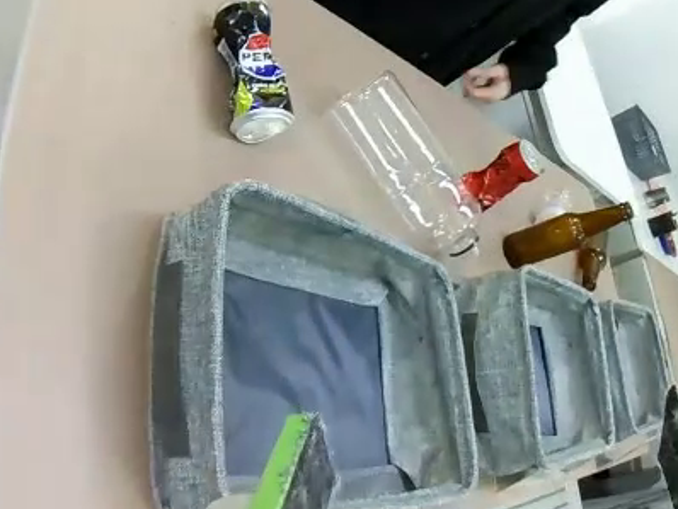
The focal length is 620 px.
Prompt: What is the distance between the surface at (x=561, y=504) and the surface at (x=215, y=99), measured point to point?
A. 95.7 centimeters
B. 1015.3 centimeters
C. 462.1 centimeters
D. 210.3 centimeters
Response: A

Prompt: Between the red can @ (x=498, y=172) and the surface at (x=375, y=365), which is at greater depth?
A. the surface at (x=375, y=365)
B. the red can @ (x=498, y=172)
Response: B

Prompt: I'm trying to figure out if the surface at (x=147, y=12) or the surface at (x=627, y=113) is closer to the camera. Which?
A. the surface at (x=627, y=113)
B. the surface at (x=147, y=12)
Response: B

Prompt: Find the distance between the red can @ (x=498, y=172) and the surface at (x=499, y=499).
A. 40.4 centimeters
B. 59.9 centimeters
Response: A

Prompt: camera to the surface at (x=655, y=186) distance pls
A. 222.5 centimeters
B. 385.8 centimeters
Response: A

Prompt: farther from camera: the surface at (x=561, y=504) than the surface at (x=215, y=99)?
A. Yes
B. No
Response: A

